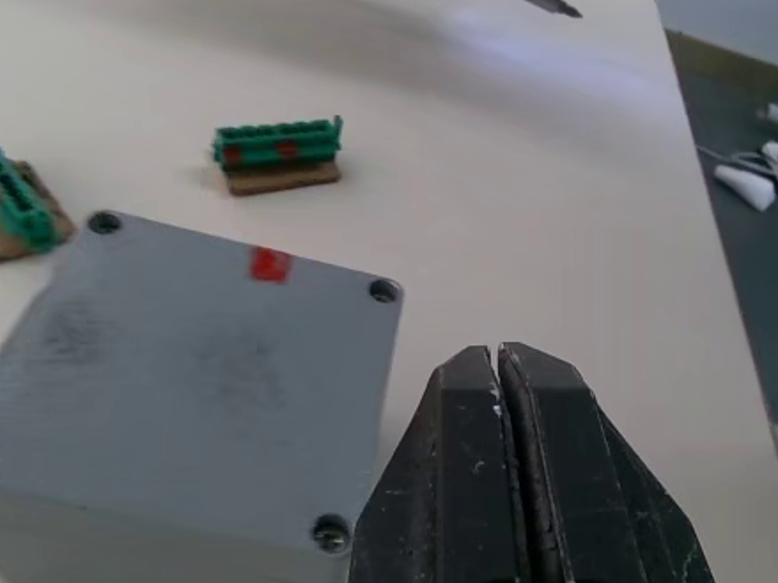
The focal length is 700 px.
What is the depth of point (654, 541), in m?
0.063
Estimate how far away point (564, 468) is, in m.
0.065
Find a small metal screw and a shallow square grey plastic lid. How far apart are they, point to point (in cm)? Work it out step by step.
Small metal screw: pixel (105, 224), depth ≈ 14.8 cm
Shallow square grey plastic lid: pixel (169, 388), depth ≈ 12.4 cm
Gap in the image plane ≈ 4.0 cm
Depth gap = 14.8 - 12.4 = 2.4 cm
Total distance = √(gap in the image plane² + depth gap²) = √(4.0² + 2.4²) = 4.7 cm
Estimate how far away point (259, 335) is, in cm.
13.6
